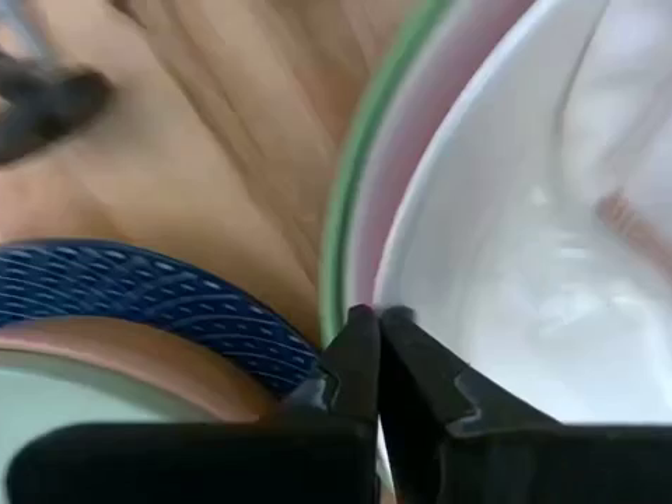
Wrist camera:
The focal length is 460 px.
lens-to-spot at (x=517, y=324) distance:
170 millimetres
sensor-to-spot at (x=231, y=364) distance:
170 millimetres
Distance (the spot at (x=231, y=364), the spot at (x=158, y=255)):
48 millimetres
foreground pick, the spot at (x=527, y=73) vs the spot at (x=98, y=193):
the spot at (x=527, y=73)
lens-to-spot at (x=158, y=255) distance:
161 millimetres
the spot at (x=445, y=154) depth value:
147 millimetres
